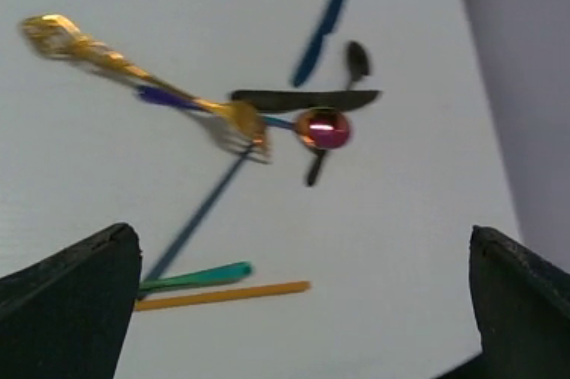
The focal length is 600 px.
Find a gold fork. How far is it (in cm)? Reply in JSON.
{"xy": [53, 33], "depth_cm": 34.6}
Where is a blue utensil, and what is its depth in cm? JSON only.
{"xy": [336, 3], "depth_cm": 62.5}
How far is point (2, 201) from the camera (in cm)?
30.0
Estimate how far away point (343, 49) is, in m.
0.61
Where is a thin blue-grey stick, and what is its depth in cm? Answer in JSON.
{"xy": [215, 195], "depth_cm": 41.6}
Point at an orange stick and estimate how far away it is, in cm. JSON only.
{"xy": [289, 287], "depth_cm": 44.7}
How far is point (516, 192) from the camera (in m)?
0.93
